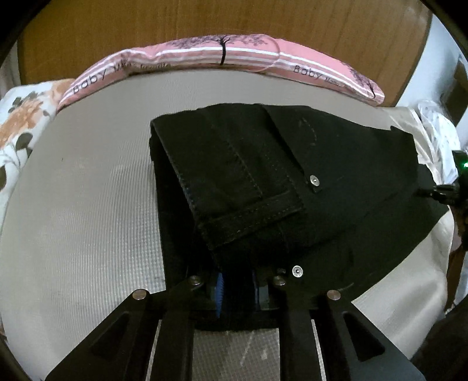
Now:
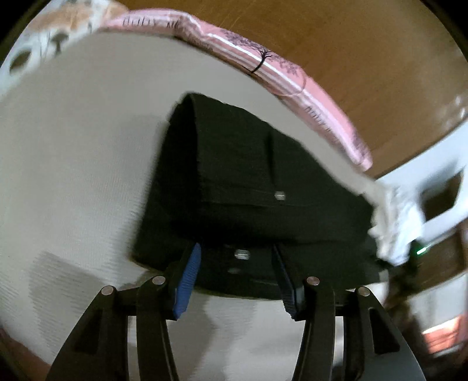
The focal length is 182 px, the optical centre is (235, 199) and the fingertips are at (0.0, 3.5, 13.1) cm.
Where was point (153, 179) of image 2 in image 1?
[160, 231]
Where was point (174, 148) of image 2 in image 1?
[167, 187]
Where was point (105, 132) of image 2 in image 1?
[99, 205]
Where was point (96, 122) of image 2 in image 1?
[87, 200]
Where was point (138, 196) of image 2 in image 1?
[154, 257]
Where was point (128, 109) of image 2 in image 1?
[112, 170]
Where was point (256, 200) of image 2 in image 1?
[282, 210]
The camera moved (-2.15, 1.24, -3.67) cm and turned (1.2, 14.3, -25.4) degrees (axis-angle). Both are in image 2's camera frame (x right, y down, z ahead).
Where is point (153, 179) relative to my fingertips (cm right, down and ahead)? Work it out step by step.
Same point in image 1: (160, 231)
Lens distortion: small
Corrected for the turn = (160, 231) rotated by (-1.2, -14.3, 25.4) degrees = (92, 188)
Disparity in x = 92 - 153 = -61 px
Pixels from centre = 92 - 235 = -143 px
Depth = (focal length * move right - pixels from centre * move ahead) / disparity = (182 * (-2.15) - (-143) * (-3.67)) / (-61) = (-391.3 - 524.81) / (-61) = -916.11 / (-61) = 15.0 cm
Right of the camera: about -7.3 cm
Down from the camera: about -1.8 cm
From the fingertips = (right, down, depth) - fingertips = (-7.3, -1.8, 15.0) - (0.0, 3.5, 13.1) = (-7.3, -5.3, 1.9) cm
Would the fingertips close on that exact spot? no
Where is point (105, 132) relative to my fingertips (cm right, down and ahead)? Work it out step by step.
Same point in image 1: (99, 205)
Lens distortion: significant, but it mostly cancels in the depth
Corrected for the turn = (99, 205) rotated by (-1.2, -14.3, 25.4) degrees = (26, 125)
Disparity in x = 26 - 105 = -79 px
Pixels from centre = 26 - 235 = -209 px
Depth = (focal length * move right - pixels from centre * move ahead) / disparity = (182 * (-2.15) - (-209) * (-3.67)) / (-79) = (-391.3 - 767.03) / (-79) = -1158.33 / (-79) = 14.7 cm
Right of the camera: about -13.8 cm
Down from the camera: about -7.1 cm
From the fingertips = (right, down, depth) - fingertips = (-13.8, -7.1, 14.7) - (0.0, 3.5, 13.1) = (-13.8, -10.6, 1.6) cm
Would the fingertips close on that exact spot? no
